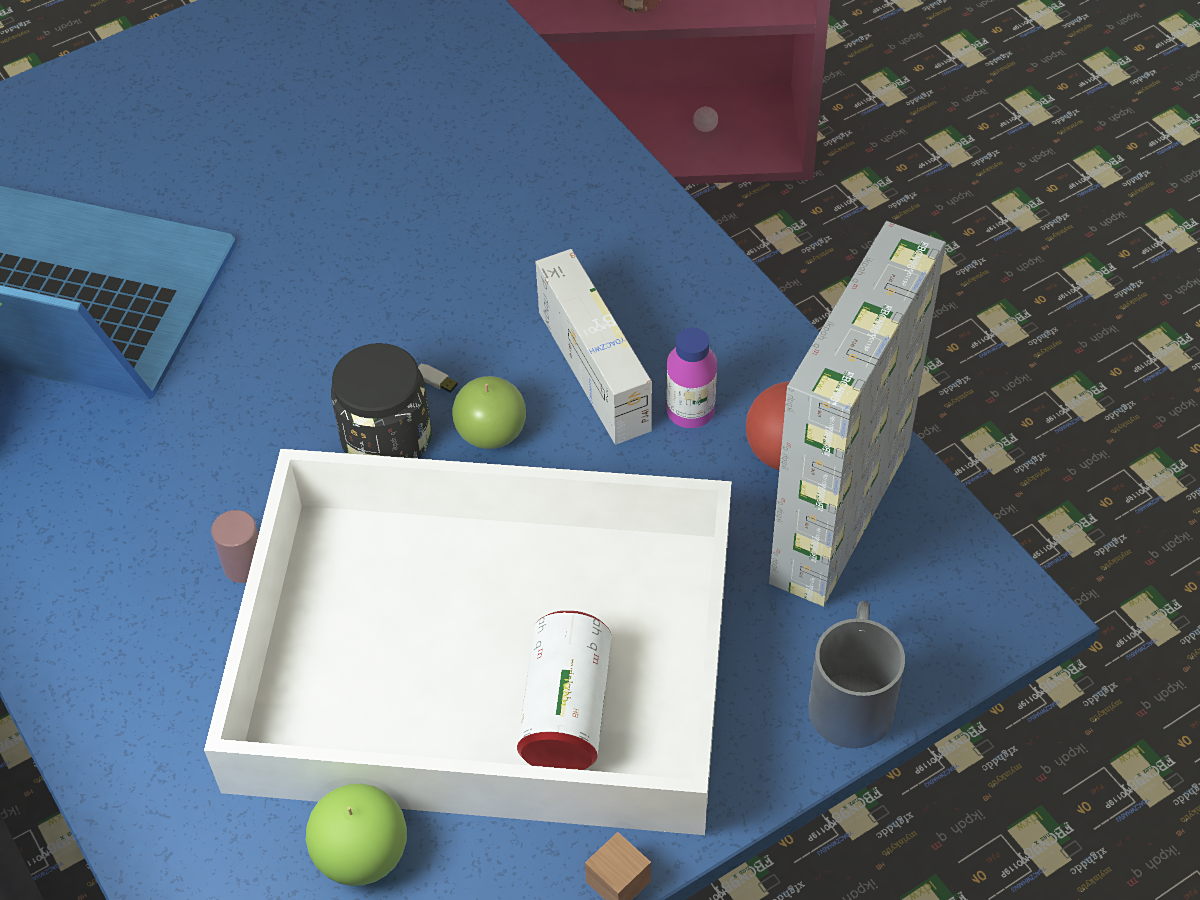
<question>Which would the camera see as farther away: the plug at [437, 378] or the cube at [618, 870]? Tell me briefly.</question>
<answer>That would be the plug.</answer>
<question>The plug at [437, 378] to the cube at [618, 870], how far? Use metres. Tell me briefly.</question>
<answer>roughly 0.5 m</answer>
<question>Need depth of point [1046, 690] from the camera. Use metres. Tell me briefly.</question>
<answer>2.5 m or so.</answer>
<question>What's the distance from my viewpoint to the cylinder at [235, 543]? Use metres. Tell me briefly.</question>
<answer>Somewhere near 1.7 m.</answer>
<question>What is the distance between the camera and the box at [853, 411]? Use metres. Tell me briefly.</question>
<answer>Estimated at 1.5 m.</answer>
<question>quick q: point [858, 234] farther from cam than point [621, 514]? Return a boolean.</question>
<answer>True</answer>
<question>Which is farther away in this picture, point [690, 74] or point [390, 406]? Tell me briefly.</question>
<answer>Point [690, 74] is the more distant one.</answer>
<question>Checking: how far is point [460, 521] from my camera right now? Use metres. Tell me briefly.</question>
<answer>Maybe 1.7 m.</answer>
